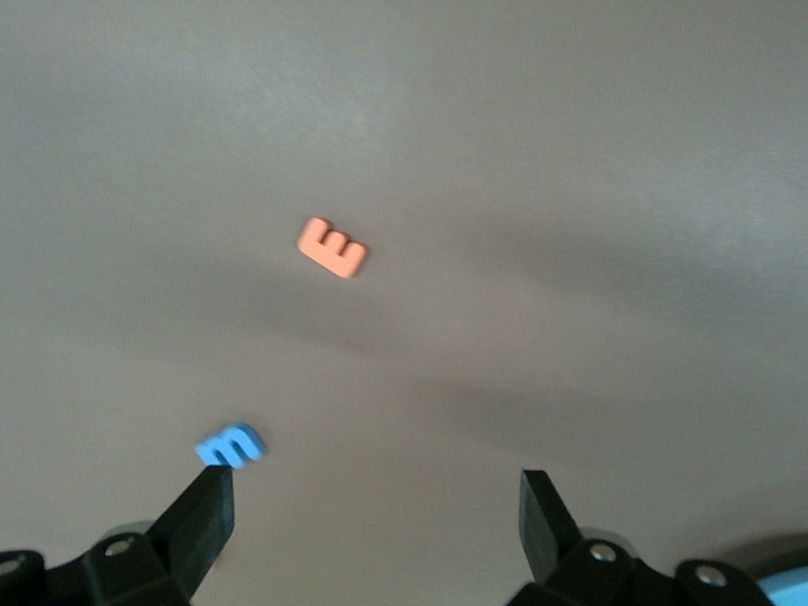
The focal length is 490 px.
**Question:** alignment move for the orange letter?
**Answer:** Left 3.3 cm / up 8.6 cm

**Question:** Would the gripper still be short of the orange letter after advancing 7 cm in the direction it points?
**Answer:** Yes

